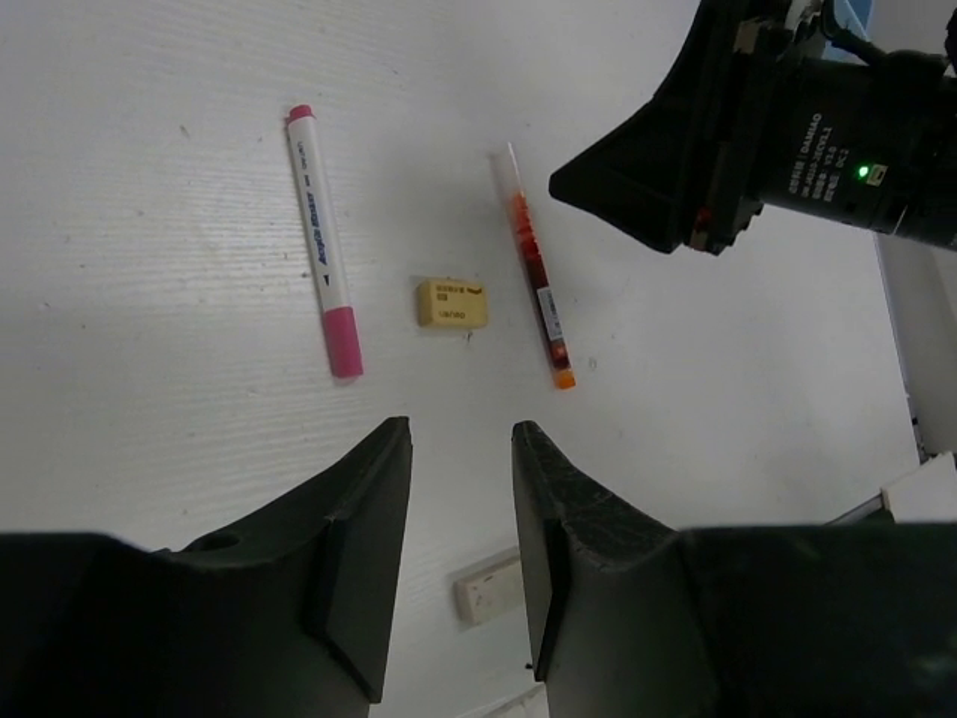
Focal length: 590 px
Taken left-right from the claw, the yellowish eraser is located 0.9 centimetres to the left.
Lining my fingers up with the pink-capped white marker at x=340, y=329 takes a sideways move of 5.6 centimetres to the left.
The fingertips would come level with the pink-capped white marker after a forward move of 9.1 centimetres.
